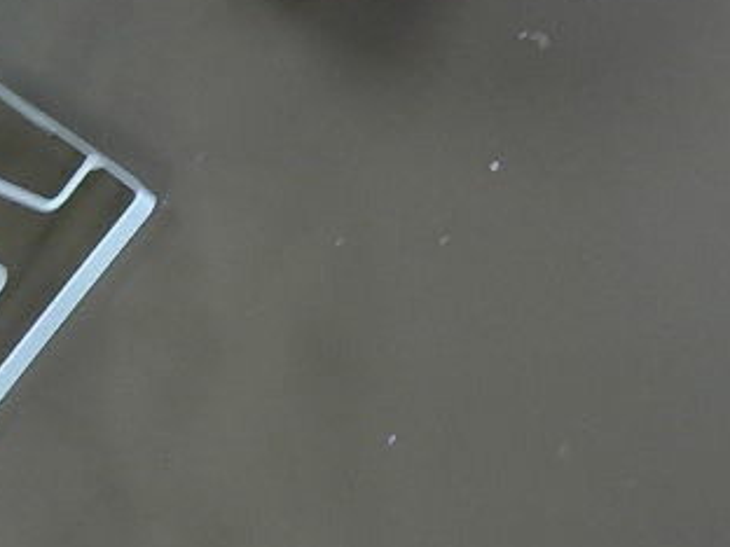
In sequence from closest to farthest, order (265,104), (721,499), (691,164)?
(721,499)
(691,164)
(265,104)

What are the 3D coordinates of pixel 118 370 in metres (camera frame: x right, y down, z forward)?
(-0.091, 0.036, 0.409)

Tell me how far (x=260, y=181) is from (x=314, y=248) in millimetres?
35

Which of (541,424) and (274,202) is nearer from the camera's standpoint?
(541,424)

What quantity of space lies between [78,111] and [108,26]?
0.04m

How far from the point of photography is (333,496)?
0.39 metres

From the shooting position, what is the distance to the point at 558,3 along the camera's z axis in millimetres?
415

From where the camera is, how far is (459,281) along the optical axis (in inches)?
15.57

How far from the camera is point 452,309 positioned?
39.4 centimetres

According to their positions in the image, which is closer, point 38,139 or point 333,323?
point 333,323

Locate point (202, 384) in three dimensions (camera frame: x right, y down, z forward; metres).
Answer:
(-0.059, 0.041, 0.403)

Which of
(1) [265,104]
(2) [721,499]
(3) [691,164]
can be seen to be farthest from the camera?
(1) [265,104]

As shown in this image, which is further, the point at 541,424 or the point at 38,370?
the point at 38,370

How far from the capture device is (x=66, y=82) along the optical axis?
1.449ft

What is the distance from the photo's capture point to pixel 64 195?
42.5 cm

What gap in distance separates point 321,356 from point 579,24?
0.16 metres

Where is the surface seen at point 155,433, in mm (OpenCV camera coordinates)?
(-76, 58, 401)

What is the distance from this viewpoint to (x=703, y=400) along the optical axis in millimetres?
371

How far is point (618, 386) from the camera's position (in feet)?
1.24

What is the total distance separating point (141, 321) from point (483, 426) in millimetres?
133

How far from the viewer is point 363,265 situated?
40.3cm

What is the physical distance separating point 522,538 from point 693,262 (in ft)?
0.38

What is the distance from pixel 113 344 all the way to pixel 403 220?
117 mm
